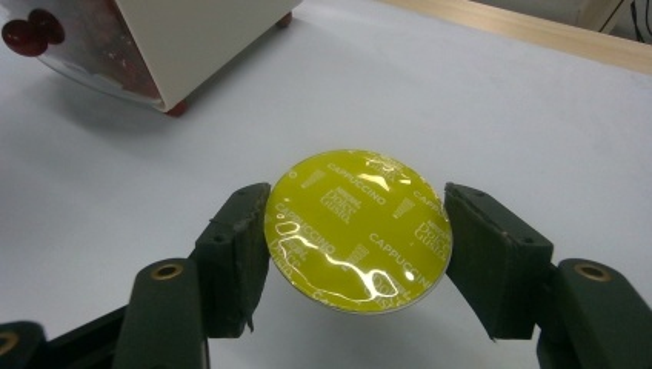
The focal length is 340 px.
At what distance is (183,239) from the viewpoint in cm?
16.7

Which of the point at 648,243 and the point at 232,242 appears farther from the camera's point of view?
the point at 648,243

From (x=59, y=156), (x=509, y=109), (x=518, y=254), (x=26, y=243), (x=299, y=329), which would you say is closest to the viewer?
(x=518, y=254)

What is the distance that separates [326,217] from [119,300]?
117 mm

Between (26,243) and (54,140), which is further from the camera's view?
(54,140)

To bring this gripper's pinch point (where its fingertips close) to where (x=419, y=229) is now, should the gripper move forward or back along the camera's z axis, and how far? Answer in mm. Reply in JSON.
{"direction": "back", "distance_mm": 21}

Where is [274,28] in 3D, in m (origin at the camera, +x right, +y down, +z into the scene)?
(-0.042, -0.129, 0.276)

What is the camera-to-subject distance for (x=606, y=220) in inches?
6.96

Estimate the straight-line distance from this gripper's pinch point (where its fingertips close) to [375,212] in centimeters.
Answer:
2.0

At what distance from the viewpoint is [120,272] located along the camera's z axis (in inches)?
6.14

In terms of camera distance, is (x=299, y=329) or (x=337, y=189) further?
(x=299, y=329)

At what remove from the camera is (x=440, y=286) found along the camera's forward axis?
155mm

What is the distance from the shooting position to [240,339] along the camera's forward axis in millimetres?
141

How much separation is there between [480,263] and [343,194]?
3.9 cm

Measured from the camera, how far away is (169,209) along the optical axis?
176 mm

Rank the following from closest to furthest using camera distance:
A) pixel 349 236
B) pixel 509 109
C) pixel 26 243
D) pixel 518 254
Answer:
1. pixel 518 254
2. pixel 349 236
3. pixel 26 243
4. pixel 509 109

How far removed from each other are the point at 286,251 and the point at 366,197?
0.090ft

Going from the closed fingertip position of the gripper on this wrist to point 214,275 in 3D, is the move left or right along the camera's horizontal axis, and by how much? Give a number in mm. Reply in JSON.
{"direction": "left", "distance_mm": 32}

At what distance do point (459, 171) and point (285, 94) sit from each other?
0.405 ft

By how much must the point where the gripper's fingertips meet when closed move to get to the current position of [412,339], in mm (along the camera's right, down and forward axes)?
(28, 60, 30)

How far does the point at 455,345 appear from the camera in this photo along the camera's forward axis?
0.462ft

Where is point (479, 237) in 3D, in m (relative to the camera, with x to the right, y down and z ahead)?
(0.037, 0.013, 0.080)

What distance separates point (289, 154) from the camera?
0.652 feet

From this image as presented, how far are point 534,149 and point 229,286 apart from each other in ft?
0.672

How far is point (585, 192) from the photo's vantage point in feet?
0.613

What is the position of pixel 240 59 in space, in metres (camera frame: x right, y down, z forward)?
(-0.064, -0.094, 0.251)

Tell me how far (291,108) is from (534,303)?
7.13 inches
